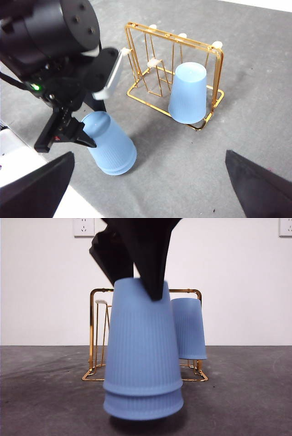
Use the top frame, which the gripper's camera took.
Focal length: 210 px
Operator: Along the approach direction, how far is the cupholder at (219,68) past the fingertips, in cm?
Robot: 27.2 centimetres or so.
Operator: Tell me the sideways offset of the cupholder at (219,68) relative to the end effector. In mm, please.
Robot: My estimate is 126 millimetres to the right.
